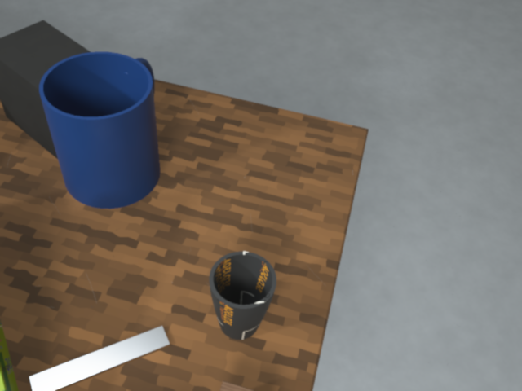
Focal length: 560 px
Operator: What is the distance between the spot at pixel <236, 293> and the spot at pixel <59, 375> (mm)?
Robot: 137
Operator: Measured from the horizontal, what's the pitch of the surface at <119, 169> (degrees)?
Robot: 90
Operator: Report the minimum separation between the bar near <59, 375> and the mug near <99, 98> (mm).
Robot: 127
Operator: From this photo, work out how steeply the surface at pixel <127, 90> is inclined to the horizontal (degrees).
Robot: 90
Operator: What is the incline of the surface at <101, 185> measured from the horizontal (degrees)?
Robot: 90
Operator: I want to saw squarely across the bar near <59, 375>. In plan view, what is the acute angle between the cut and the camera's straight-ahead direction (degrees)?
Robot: 26
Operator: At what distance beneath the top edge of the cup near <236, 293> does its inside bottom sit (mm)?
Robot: 58
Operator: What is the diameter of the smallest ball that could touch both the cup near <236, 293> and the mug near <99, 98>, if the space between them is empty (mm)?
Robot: 127
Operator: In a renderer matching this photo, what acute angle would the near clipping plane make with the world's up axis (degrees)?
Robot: 48
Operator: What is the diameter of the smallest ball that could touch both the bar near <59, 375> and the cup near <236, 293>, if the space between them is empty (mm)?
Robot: 39
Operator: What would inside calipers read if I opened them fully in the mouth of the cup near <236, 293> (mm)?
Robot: 41
